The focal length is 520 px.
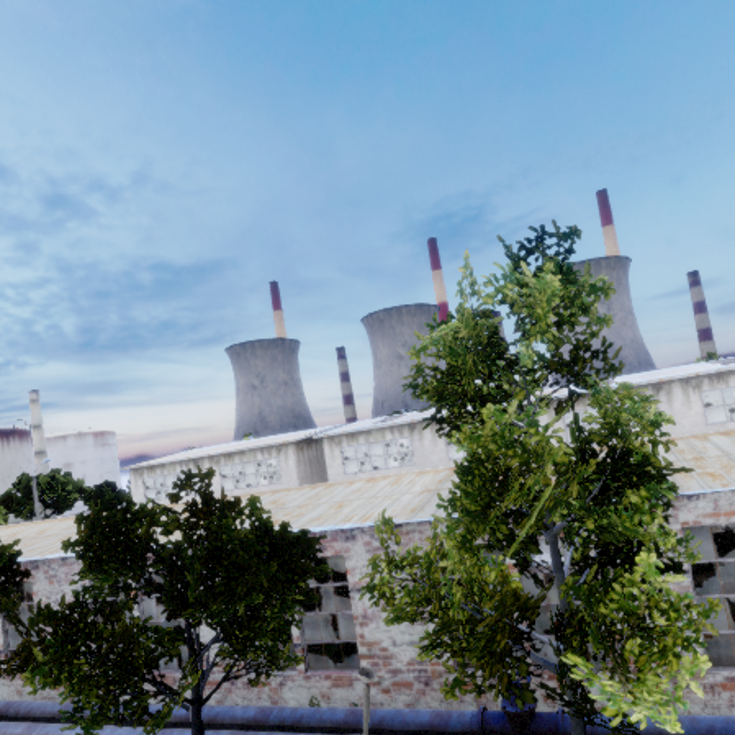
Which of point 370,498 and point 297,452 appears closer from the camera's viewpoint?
point 370,498

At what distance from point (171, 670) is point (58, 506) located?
62882 mm

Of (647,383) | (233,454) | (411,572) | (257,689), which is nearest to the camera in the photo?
(411,572)

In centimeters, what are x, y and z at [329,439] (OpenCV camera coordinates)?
(-267, 560, 3924)

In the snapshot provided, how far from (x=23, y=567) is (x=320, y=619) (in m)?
10.6

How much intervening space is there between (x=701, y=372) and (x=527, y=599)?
93.3ft

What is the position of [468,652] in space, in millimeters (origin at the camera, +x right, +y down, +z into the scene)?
(1615, 4522, 7872)

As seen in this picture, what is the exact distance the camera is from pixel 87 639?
8541 mm

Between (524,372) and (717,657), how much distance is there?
10.9 m

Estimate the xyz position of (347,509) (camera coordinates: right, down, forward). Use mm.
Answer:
(-546, 4411, 15767)

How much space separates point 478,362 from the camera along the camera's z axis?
24.4 feet

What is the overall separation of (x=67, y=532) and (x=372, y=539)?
1507 centimetres

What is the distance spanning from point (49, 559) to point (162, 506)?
10.7 m

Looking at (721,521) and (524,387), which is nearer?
(524,387)

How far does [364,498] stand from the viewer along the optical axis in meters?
16.9

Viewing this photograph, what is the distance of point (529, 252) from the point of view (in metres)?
7.92

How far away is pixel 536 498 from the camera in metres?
7.72

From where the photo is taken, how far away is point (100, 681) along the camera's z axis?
8.73 m

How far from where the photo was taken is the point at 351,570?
45.5 ft

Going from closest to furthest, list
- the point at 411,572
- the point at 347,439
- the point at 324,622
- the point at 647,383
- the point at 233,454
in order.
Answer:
the point at 411,572 → the point at 324,622 → the point at 647,383 → the point at 347,439 → the point at 233,454

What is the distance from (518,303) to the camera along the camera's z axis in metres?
7.74

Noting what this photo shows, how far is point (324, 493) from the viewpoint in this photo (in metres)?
19.0

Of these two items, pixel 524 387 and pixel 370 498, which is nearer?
pixel 524 387
